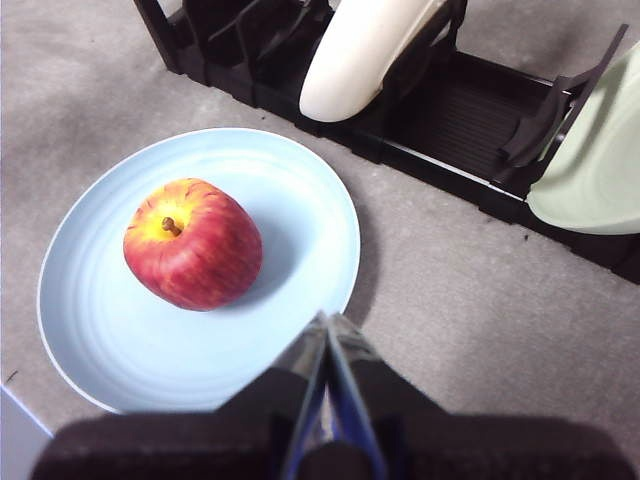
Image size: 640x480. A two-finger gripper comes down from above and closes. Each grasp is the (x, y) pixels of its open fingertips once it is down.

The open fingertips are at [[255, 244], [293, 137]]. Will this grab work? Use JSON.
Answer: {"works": false, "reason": "finger_hits_object"}

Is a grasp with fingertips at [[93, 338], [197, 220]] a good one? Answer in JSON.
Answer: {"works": false, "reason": "finger_hits_object"}

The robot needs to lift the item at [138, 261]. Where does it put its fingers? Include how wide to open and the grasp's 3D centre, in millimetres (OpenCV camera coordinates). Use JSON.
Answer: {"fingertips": [[128, 297], [260, 205]], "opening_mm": 89, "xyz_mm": [-74, 6, 257]}

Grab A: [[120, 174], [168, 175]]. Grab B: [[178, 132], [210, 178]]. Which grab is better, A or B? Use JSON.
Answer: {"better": "B", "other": "slips"}

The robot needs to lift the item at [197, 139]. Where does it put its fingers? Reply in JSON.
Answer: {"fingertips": [[119, 160], [141, 209]]}

